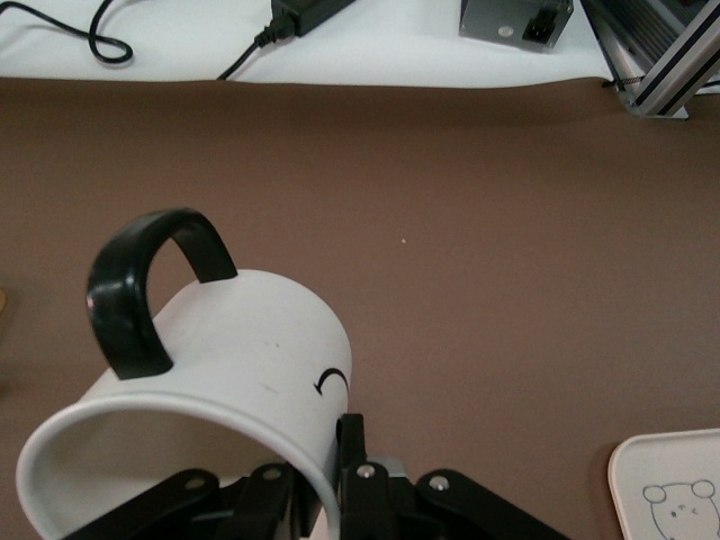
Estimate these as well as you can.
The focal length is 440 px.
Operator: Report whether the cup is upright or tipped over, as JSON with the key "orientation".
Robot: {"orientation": "tipped over"}
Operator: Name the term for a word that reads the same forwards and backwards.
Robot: A palindrome
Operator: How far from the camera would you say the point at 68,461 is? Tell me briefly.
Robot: Roughly 13.3 cm from the viewpoint.
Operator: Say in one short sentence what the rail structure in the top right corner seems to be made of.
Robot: It seems to be made mostly of metal.
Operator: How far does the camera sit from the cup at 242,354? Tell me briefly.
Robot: Roughly 12.9 cm.
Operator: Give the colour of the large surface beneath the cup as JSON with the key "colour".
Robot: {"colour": "brown"}
